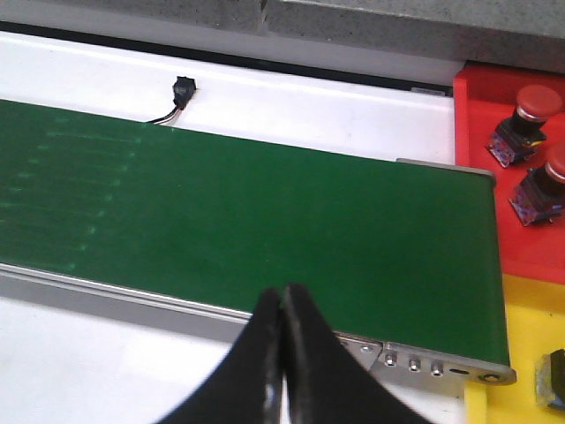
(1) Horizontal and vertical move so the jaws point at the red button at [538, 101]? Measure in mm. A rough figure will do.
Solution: 227 millimeters right, 19 millimeters up
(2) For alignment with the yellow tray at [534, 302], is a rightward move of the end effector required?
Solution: Yes
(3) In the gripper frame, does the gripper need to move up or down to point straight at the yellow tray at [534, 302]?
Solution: Down
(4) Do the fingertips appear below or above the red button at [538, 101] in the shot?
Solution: Below
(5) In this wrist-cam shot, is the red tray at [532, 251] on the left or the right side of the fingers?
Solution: Right
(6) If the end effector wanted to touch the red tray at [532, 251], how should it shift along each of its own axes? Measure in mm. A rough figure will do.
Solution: 220 millimeters right, 103 millimeters down, 241 millimeters forward
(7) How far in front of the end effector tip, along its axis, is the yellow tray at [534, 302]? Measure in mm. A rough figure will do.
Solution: 196 millimeters
